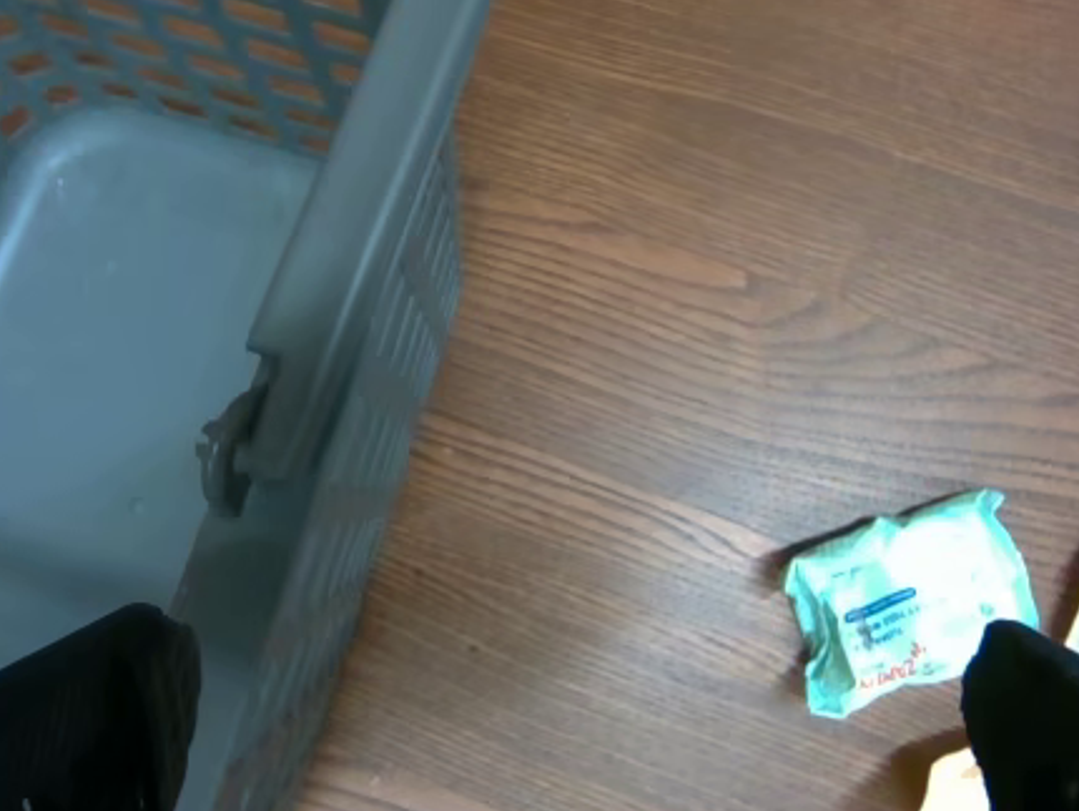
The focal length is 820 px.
The packet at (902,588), when compared with the grey basket at (99,252) in the photo, sits on the right.
The vertical direction in the picture that takes the packet to the grey basket at (99,252) is up.
